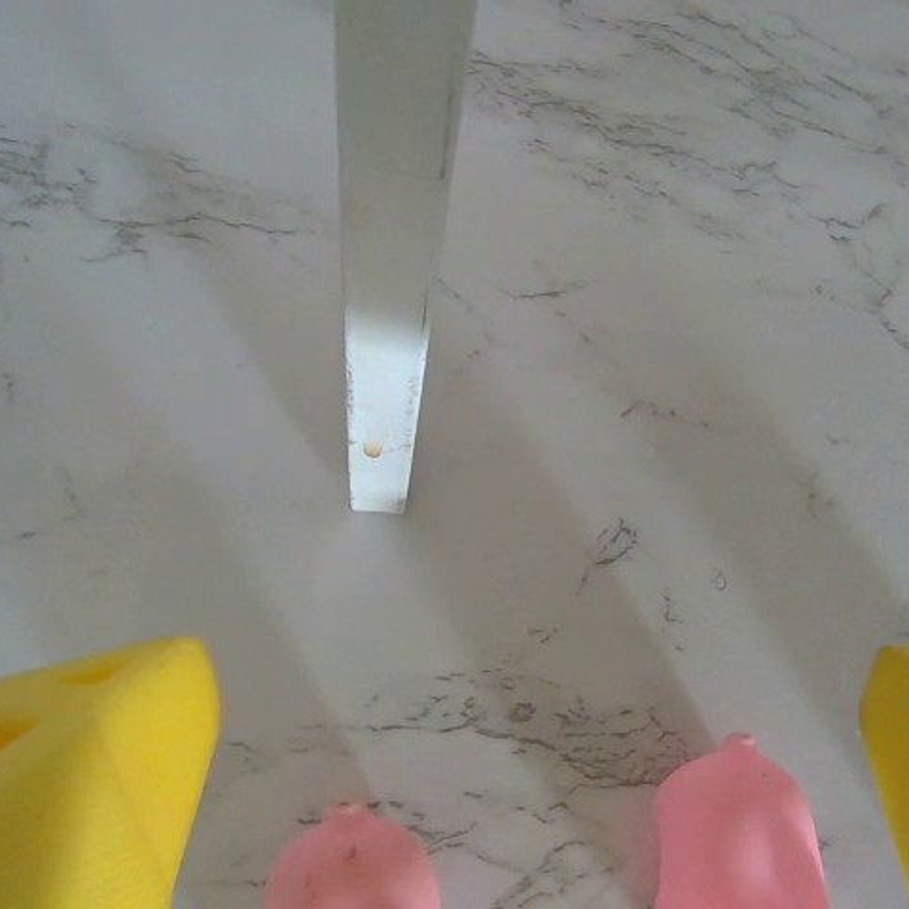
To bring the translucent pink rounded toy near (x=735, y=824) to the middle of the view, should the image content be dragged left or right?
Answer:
Left.
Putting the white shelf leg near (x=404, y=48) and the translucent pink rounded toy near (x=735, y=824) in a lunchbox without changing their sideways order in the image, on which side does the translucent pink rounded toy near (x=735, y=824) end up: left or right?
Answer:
Right.
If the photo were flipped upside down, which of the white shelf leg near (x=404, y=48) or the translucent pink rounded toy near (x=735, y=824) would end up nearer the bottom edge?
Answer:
The white shelf leg.
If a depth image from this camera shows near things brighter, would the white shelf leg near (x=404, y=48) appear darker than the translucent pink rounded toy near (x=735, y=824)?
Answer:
No.
